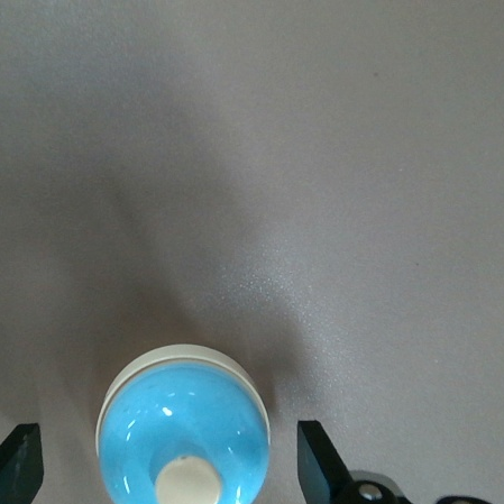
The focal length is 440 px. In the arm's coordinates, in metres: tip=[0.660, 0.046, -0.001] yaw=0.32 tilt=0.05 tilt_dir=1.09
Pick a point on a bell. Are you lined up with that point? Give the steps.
Bell: at (172, 432)
Going straight down, the gripper lands at: (169, 429)
Error right in the picture ≈ 0.002 m
Error up in the picture ≈ 0.015 m
Picture right, in the arm's axes = (cos(yaw), sin(yaw)) = (cos(0.32), sin(0.32)) = (0.949, 0.315)
Picture up, in the arm's axes = (-sin(yaw), cos(yaw)) = (-0.315, 0.949)
Move = error right * picture right + error up * picture up = 0.002 * (0.949, 0.315) + 0.015 * (-0.315, 0.949) = (-0.003, 0.015) m
Target = tip + move = (0.660, 0.046) + (-0.003, 0.015) = (0.657, 0.061) m
Distance to move = sqrt((-0.003)^2 + 0.015^2) = 0.015 m
Lined up (within 0.02 m)? 0.015 < 0.02, so yes
